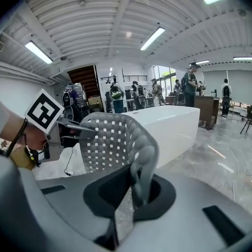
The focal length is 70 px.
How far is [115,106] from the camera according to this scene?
2533 mm

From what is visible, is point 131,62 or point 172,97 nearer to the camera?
point 131,62

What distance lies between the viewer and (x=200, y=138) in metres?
0.98

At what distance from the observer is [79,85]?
2763mm

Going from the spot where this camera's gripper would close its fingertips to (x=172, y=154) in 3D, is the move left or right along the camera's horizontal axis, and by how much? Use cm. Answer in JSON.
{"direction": "right", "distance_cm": 53.3}

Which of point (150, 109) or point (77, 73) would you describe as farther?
point (77, 73)

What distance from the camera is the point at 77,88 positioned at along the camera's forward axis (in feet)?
8.97

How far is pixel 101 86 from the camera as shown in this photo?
128.84 inches

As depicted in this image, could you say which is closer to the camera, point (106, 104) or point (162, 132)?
point (162, 132)

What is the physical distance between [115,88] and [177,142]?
2274mm

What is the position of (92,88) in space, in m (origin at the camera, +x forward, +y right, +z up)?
(3.903, -1.939, 2.167)

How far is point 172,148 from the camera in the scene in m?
0.71

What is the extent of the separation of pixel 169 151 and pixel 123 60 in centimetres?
387.3

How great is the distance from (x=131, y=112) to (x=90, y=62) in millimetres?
3106

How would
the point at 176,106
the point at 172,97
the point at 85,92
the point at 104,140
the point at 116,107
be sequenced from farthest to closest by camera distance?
the point at 172,97 > the point at 85,92 > the point at 116,107 > the point at 176,106 > the point at 104,140

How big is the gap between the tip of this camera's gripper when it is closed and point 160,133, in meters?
0.55

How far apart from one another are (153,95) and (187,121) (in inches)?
113.31

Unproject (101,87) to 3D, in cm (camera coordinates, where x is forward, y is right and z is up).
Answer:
(325.5, -117.0, 182.4)

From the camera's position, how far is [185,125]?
2.217 feet

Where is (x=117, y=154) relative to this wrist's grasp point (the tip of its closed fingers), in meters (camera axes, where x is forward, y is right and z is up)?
(0.074, -0.023, -0.017)

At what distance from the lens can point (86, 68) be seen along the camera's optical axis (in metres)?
2.80

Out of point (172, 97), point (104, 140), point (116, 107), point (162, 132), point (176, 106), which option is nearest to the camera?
point (104, 140)

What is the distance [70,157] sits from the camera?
1.19 m

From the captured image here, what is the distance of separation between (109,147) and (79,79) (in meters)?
4.48

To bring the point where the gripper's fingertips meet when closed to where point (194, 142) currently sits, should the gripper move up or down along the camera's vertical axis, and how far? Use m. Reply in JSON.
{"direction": "down", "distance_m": 0.211}

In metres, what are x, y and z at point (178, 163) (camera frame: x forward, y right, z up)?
(0.702, 0.612, -0.447)

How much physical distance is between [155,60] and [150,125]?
454.4 cm
